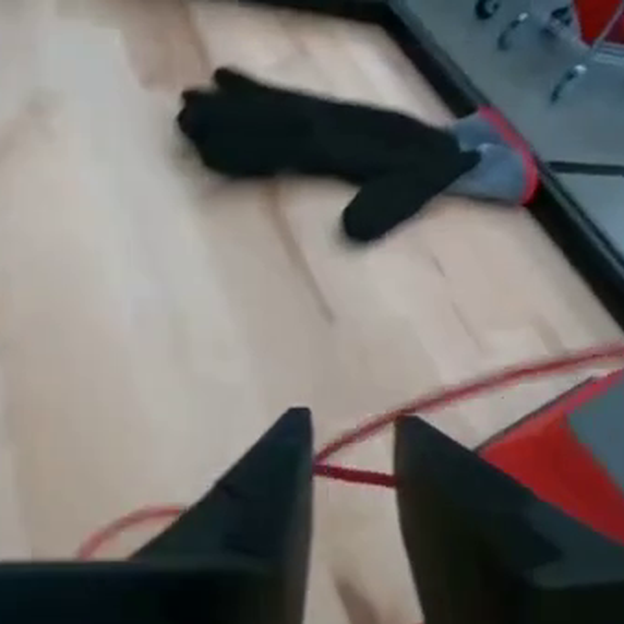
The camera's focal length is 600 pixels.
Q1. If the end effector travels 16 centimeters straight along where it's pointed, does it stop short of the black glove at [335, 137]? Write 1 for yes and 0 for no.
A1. 1

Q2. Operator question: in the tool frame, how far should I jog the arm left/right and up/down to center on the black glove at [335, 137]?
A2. 0.9 centimeters to the right, 4.2 centimeters up

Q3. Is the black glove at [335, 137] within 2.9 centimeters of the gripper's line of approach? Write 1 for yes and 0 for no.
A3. 0

